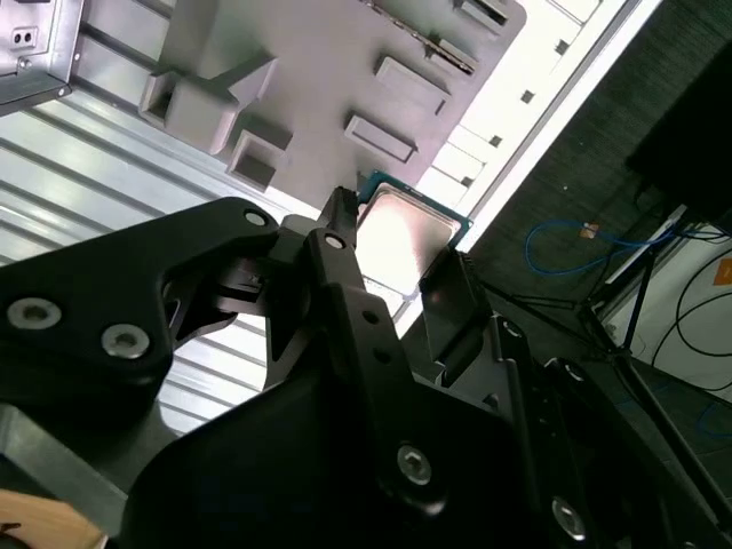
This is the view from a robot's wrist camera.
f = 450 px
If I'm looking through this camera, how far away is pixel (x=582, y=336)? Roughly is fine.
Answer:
143 cm.
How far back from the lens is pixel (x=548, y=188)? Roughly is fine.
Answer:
127 cm.
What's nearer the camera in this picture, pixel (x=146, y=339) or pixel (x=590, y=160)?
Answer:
Pixel (x=146, y=339).
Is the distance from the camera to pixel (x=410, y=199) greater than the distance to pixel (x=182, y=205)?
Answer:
No.
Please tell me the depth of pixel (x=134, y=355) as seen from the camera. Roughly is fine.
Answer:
6 cm.
